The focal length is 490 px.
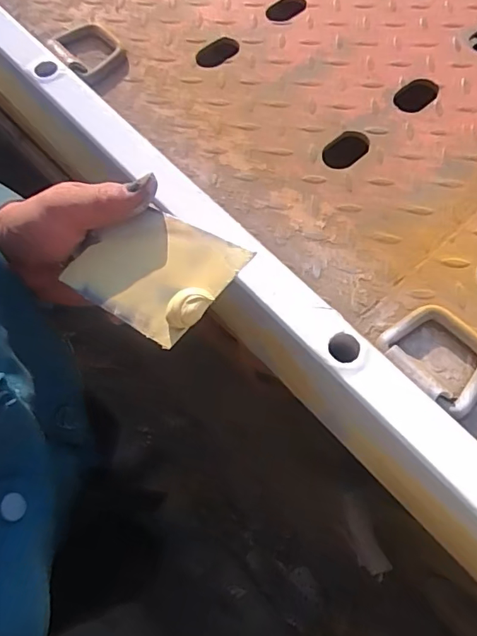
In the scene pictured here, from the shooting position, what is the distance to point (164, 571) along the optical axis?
4.134 ft

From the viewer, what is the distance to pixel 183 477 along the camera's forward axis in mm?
1409

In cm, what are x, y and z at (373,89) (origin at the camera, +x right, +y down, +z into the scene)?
(14.7, -24.7, 53.0)

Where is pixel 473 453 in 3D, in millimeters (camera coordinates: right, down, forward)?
(155, 89, 327)

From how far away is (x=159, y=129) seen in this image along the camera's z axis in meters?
0.518

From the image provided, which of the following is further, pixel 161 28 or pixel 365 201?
pixel 161 28

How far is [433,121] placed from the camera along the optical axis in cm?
51.2

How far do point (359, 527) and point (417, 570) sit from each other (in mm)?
170

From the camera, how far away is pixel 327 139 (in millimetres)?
505

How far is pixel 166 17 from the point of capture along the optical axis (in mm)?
595

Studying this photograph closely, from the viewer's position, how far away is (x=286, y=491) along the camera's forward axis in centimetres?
141.4

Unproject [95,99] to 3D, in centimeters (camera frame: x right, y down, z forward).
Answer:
(-13.7, -21.0, 46.7)

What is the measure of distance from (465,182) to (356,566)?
1177 mm

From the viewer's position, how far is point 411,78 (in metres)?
0.539

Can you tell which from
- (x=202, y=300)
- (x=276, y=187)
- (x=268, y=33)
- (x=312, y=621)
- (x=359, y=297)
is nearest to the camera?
(x=202, y=300)

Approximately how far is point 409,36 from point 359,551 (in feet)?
4.102

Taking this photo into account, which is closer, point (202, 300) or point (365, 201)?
point (202, 300)

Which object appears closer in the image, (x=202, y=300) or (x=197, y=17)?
(x=202, y=300)

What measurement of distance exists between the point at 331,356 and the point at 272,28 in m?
0.434

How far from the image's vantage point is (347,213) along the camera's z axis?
46.9cm

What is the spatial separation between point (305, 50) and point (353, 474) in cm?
113.4

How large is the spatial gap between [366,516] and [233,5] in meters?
1.240

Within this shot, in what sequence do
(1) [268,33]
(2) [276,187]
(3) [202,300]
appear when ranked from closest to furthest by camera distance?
(3) [202,300] → (2) [276,187] → (1) [268,33]
